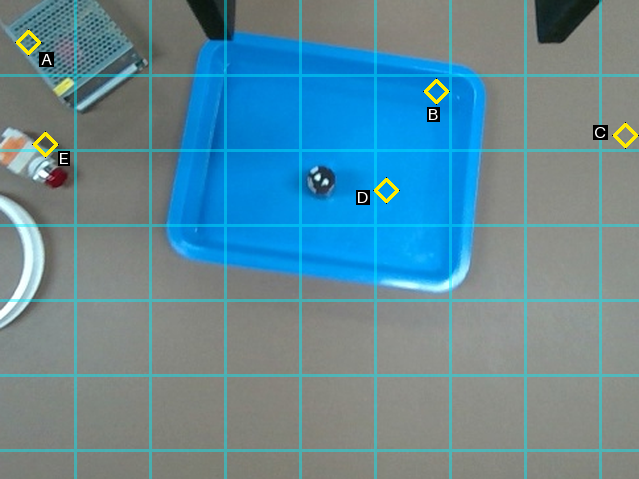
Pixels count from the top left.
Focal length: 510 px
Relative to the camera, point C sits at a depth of 59.0 centimeters.
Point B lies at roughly 59.6 centimeters from the camera.
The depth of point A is 58.0 centimeters.
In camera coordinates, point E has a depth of 60.8 centimeters.
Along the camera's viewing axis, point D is 59.2 centimeters out.
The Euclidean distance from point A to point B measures 46.9 centimeters.
